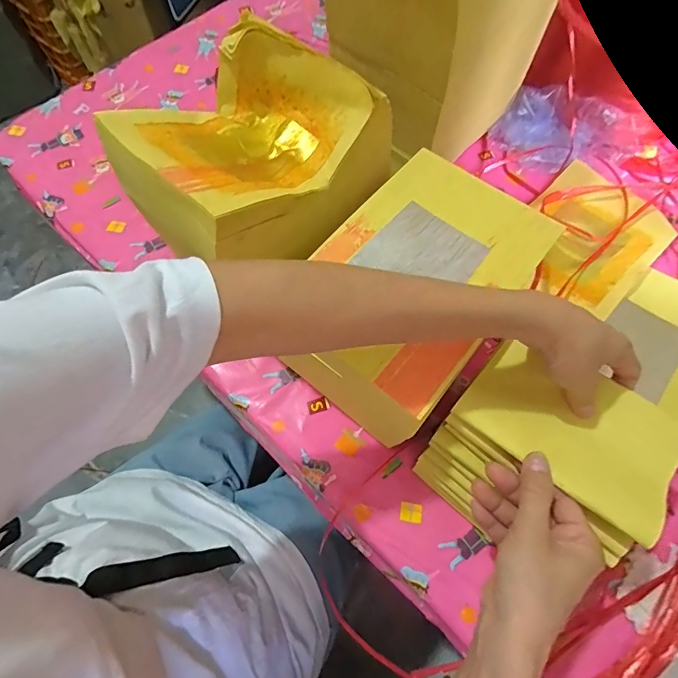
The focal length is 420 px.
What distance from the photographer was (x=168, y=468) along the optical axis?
616 millimetres

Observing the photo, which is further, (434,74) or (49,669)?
(434,74)

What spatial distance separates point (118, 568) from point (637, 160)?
2.592 ft

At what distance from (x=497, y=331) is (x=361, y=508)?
23.1cm

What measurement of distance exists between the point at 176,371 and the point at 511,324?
208mm

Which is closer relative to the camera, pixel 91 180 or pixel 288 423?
pixel 288 423

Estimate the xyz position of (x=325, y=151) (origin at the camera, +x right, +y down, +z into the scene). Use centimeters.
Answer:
(-1.3, -17.7, 40.0)

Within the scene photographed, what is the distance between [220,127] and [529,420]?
39.2cm

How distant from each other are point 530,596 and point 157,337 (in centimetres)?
26.4

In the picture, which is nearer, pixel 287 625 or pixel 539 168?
pixel 287 625

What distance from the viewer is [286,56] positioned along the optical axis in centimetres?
38.7

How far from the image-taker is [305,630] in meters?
0.48

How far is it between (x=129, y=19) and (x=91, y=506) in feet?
4.33

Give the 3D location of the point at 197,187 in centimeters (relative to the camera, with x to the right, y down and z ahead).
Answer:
(-11.1, -11.9, 33.2)

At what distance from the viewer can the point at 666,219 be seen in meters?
0.54

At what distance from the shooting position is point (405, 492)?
424mm

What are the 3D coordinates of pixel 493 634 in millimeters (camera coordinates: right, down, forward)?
(97, 185, 267)

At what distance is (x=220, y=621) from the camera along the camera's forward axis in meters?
0.41

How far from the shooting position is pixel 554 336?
0.941 feet

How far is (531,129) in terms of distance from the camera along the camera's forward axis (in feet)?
1.96

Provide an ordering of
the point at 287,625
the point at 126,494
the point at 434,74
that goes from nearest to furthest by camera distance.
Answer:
the point at 434,74
the point at 287,625
the point at 126,494

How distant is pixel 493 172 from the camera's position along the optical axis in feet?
1.90

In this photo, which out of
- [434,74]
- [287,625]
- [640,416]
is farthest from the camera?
[287,625]
